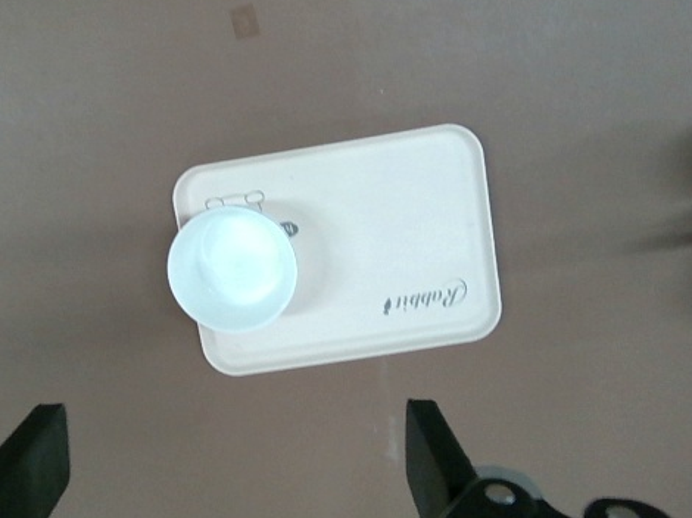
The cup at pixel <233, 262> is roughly 12.1 centimeters across.
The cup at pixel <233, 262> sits 56.5 centimeters from the camera.
